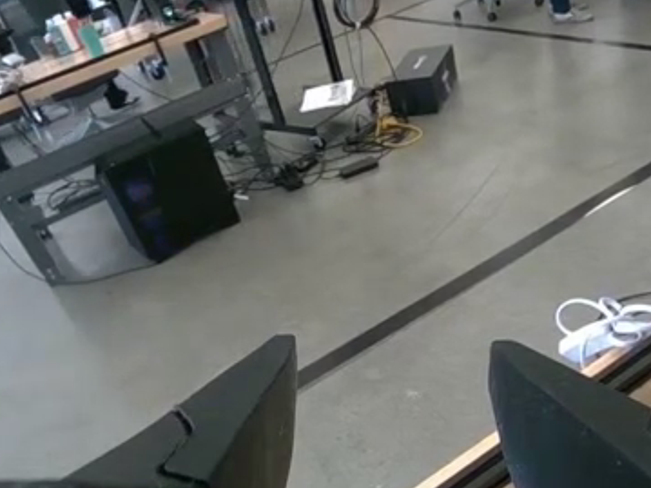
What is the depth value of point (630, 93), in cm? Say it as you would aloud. two hundred eighty centimetres
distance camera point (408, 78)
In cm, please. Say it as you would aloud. three hundred sixteen centimetres
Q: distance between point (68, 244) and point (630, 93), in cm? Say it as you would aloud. two hundred ninety-two centimetres
